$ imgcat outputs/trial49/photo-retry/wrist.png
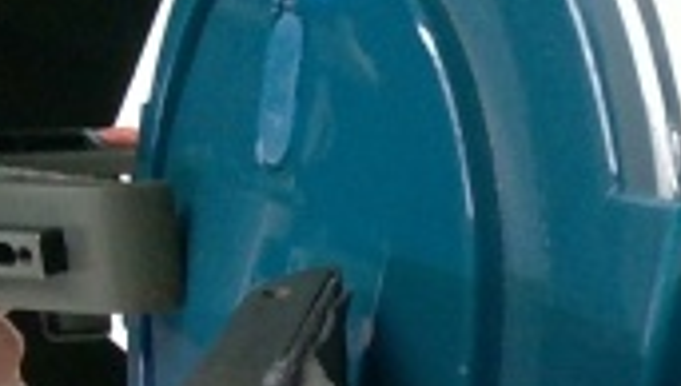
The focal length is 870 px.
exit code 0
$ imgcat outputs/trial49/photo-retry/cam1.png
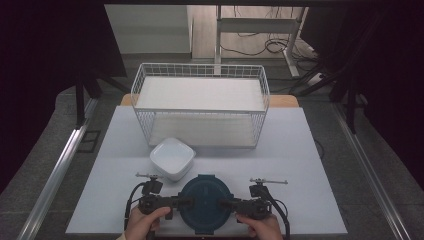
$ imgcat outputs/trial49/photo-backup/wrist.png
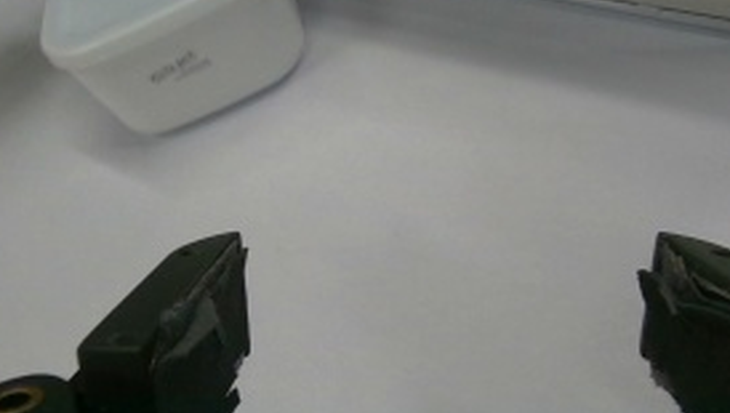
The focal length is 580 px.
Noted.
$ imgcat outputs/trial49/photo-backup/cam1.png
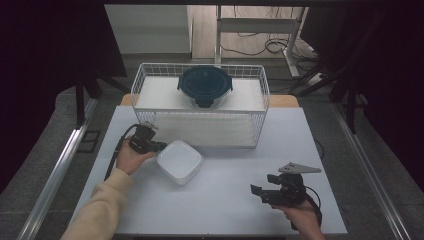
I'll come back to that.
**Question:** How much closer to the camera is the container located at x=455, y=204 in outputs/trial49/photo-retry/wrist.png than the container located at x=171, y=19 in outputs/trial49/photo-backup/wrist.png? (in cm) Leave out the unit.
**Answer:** 18

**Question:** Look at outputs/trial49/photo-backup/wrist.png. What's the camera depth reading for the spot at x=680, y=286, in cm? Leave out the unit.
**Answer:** 9

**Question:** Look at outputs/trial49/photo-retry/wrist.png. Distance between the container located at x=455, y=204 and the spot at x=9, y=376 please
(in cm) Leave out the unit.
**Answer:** 19

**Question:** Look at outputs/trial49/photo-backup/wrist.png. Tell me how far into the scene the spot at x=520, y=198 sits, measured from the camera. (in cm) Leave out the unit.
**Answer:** 21

